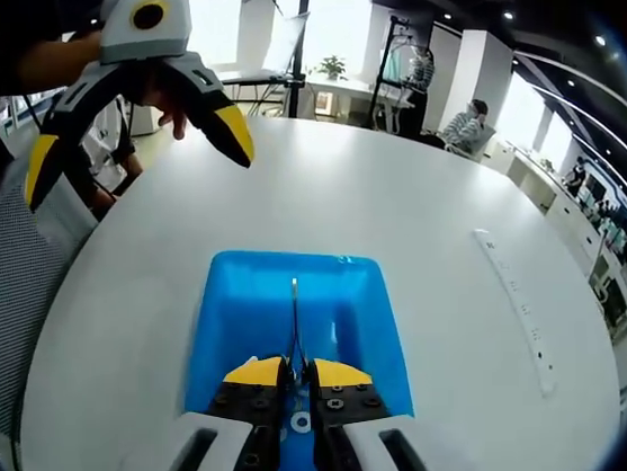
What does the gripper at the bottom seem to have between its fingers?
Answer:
A thin metal tool
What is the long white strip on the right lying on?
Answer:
The long white strip is lying on the white table.
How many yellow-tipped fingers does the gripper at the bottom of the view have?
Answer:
Two
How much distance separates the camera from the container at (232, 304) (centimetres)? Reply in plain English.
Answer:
The container at (232, 304) sits 18.2 cm from the camera.
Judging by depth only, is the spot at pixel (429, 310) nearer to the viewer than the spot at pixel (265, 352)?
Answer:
No.
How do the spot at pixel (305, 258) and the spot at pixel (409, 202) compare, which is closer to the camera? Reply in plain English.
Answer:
Between the spot at pixel (305, 258) and the spot at pixel (409, 202), the one more in the foreground is the spot at pixel (305, 258).
